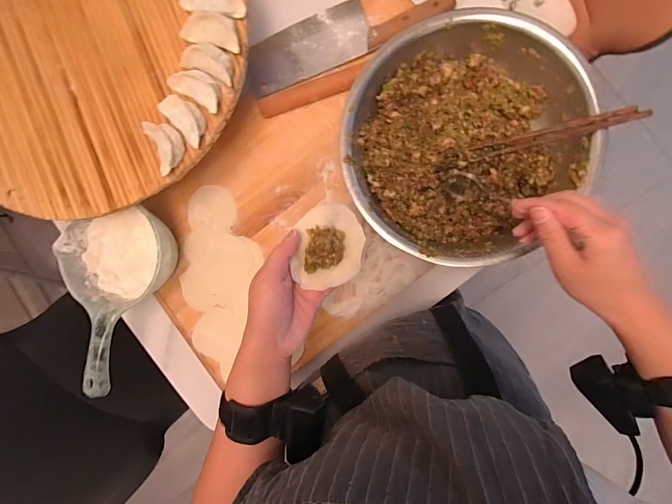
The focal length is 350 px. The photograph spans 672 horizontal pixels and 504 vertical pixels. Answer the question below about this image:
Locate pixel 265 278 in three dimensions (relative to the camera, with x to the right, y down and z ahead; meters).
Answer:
(-0.062, 0.023, 0.306)

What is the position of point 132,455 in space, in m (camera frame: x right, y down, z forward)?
(-0.343, 0.342, 0.588)

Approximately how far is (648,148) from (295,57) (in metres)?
1.22

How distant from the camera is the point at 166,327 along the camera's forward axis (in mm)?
591

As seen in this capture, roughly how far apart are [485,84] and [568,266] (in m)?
0.27

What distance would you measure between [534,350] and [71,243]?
133.7cm

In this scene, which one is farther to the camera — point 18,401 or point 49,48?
point 18,401

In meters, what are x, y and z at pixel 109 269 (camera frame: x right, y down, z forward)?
(-0.345, 0.027, 0.532)

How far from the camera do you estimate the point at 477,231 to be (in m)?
0.46

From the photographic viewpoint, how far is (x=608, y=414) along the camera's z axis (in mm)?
321

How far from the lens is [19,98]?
0.45m

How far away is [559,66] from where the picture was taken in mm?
404

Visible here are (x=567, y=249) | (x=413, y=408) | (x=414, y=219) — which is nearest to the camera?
(x=413, y=408)

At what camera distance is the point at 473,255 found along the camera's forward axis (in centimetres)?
41.7

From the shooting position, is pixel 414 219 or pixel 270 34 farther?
pixel 270 34

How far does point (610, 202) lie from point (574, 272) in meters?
1.15

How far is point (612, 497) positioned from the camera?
0.20 meters

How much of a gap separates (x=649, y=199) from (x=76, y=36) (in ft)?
4.96

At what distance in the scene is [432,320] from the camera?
44.2 centimetres

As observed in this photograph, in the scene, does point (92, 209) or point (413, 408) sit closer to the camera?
point (413, 408)

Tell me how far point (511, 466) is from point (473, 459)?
21 mm

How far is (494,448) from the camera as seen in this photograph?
21.6cm

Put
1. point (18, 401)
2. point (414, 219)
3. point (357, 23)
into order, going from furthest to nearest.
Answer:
point (18, 401)
point (357, 23)
point (414, 219)
